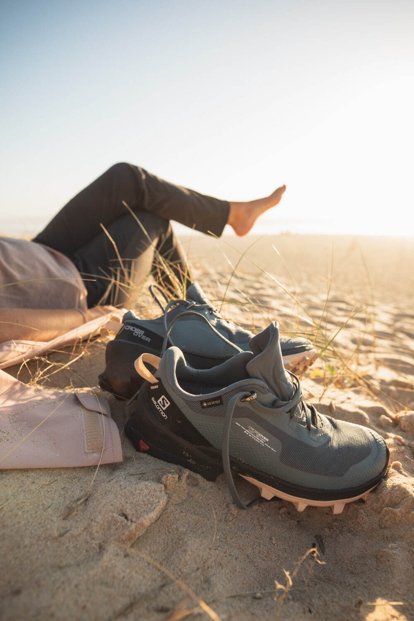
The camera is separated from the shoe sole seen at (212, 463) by 44.1cm.
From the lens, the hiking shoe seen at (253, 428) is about 42.3cm away.
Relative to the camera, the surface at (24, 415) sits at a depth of 45.0cm.
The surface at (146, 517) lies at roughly 37.6cm from the camera.
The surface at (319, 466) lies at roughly 42.0cm from the camera.
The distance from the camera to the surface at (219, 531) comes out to 39.6cm.
